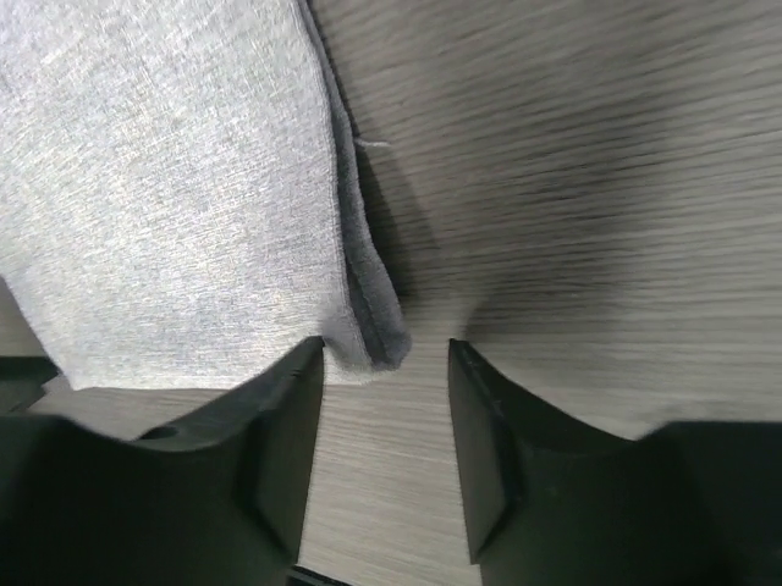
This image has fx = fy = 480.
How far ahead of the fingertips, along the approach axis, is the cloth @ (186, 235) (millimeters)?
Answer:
50 millimeters
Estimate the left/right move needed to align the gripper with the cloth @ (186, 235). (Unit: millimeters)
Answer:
Left 76 millimeters
